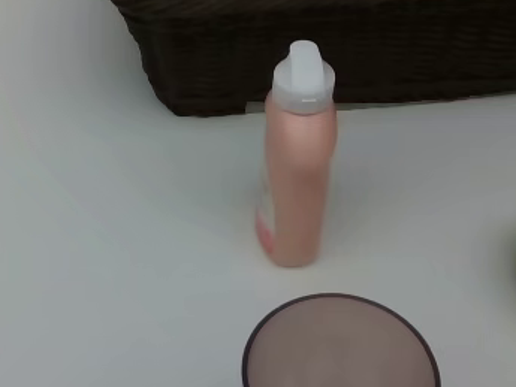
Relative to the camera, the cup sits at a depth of 36.9 centimetres.
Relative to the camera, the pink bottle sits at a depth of 40.7 centimetres.
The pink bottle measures 3.2 centimetres across.
